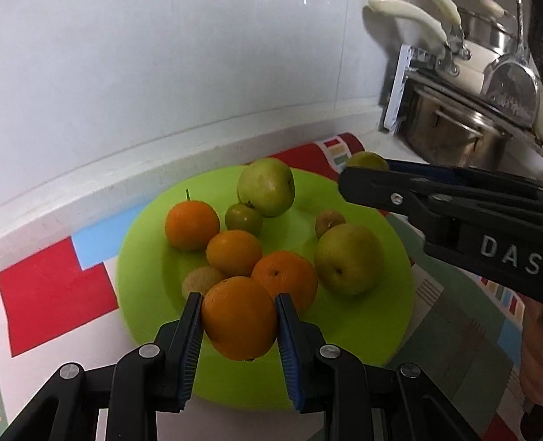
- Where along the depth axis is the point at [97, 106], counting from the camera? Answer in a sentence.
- That's 17 cm.
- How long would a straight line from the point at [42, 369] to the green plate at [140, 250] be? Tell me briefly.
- Best guess: 12 cm.
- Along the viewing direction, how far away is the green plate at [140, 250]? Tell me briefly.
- 18 cm or so.
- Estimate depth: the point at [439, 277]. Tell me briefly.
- About 21 cm from the camera.
